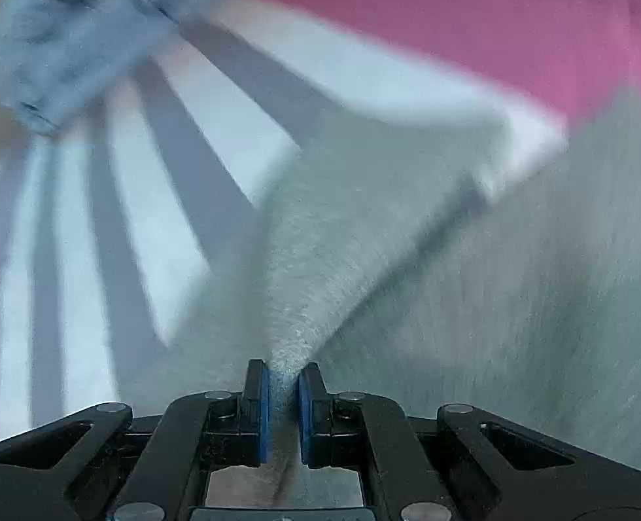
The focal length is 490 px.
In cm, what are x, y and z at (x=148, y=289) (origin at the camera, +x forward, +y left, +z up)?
(36.1, 13.2, -2.3)

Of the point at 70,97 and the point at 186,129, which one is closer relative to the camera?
the point at 186,129

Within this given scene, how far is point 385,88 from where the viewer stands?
0.357 metres

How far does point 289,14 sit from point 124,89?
316mm

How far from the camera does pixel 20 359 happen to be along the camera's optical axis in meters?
0.408

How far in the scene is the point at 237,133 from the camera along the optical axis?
0.425 meters

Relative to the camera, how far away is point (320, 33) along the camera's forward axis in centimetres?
46.5

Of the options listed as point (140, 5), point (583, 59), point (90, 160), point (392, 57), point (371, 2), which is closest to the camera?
point (583, 59)

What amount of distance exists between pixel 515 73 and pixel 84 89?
0.718m

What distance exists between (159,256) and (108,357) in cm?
9.2

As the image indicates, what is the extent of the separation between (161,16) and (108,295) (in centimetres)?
58.6

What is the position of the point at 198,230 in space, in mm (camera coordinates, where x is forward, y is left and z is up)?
(369, 94, 23)

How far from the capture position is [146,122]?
55.6cm

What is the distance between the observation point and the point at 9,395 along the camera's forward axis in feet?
1.264

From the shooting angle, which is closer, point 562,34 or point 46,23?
point 562,34

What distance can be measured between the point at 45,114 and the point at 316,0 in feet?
1.756

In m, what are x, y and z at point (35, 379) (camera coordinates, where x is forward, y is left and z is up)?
(0.374, 0.253, -0.108)

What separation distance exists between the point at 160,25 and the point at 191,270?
1.966 ft

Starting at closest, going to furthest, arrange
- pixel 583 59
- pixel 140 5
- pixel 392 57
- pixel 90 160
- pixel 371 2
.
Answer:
1. pixel 583 59
2. pixel 392 57
3. pixel 371 2
4. pixel 90 160
5. pixel 140 5

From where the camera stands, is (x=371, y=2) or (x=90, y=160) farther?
(x=90, y=160)

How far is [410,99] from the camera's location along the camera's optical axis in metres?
0.335

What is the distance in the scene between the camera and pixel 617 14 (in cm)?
28.5

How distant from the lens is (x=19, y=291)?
48.9 cm
